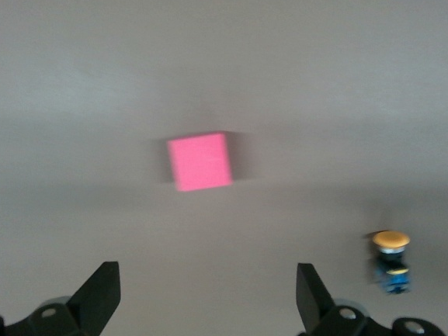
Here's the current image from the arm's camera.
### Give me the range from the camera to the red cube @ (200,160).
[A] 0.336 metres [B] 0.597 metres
A

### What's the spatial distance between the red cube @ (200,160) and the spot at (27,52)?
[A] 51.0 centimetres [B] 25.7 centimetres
B

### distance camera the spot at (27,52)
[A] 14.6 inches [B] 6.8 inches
A

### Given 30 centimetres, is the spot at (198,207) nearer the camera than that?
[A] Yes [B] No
B

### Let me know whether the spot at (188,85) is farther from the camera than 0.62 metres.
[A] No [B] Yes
A

